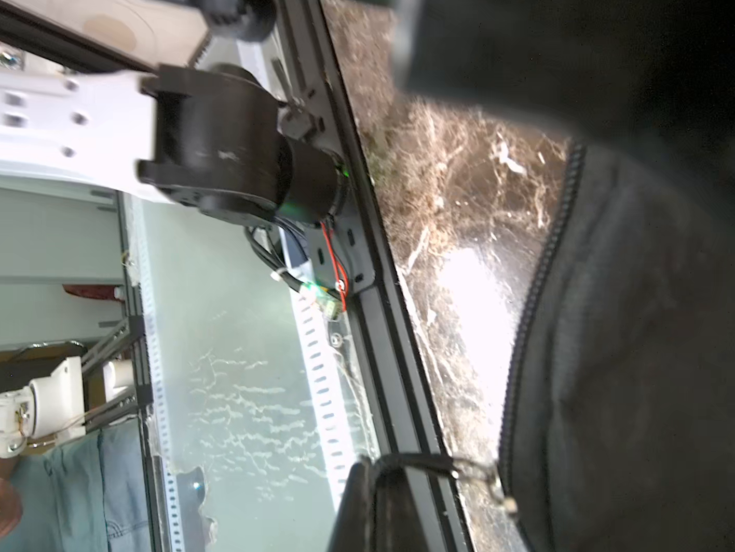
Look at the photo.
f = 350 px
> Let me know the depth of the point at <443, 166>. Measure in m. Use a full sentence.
The depth of the point at <443, 166> is 0.270 metres.
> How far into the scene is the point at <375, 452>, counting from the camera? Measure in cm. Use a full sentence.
Measured from the camera, the point at <375, 452> is 29.6 centimetres away.
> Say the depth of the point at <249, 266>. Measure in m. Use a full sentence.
The camera sees the point at <249, 266> at a depth of 0.421 metres.
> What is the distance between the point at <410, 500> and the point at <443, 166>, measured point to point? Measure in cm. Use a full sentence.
Taking depth into account, the point at <410, 500> and the point at <443, 166> are 23.6 centimetres apart.
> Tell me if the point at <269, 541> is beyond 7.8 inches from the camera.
yes
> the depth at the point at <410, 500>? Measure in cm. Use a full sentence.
From the viewpoint of this photo, the point at <410, 500> is 7.6 centimetres away.
